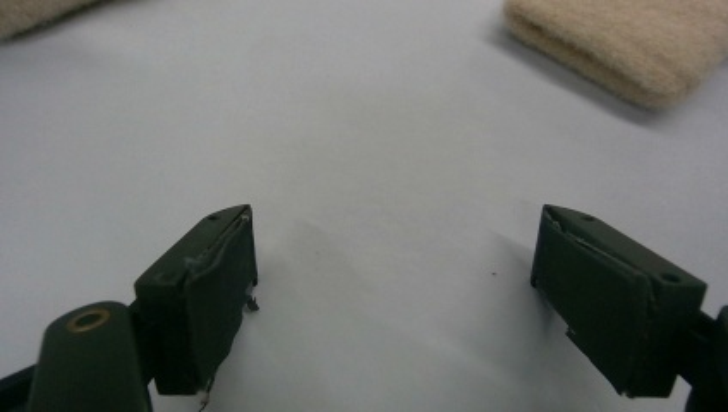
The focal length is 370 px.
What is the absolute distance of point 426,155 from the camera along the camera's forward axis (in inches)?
4.95

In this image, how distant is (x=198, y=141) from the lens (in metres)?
0.13

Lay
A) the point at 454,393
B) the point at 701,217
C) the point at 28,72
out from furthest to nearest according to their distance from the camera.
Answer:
the point at 28,72 → the point at 701,217 → the point at 454,393

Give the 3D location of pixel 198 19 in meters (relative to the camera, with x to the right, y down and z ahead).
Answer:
(-0.072, -0.081, 0.162)

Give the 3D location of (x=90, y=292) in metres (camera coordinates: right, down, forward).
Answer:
(-0.076, 0.024, 0.102)

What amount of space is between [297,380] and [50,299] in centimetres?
7.2

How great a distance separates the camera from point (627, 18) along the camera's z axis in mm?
136

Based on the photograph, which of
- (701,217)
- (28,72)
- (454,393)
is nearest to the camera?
(454,393)

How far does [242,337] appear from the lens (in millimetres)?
97

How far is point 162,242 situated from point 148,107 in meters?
0.06

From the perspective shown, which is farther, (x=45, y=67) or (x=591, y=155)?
(x=45, y=67)

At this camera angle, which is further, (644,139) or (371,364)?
(644,139)

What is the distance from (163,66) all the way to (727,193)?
0.20m

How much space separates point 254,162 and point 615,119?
0.13 metres

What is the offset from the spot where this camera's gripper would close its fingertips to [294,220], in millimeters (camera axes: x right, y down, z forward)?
(-30, -2, 1)

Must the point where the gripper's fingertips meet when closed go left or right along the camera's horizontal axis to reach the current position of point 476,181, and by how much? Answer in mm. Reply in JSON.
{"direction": "right", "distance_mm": 28}

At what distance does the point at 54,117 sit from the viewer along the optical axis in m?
0.13

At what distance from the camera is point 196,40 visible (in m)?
0.15

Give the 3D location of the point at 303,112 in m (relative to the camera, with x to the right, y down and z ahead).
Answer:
(-0.022, -0.034, 0.135)

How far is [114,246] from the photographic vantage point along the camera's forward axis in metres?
0.11

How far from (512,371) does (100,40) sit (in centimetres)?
19.4

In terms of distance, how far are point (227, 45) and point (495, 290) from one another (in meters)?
0.14

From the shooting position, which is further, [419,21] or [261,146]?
[419,21]

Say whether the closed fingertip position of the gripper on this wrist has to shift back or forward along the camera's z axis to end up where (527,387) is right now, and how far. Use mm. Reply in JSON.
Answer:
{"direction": "back", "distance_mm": 22}

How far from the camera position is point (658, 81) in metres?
0.13

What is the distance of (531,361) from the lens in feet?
0.31

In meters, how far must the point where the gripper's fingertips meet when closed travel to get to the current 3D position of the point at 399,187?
0.01
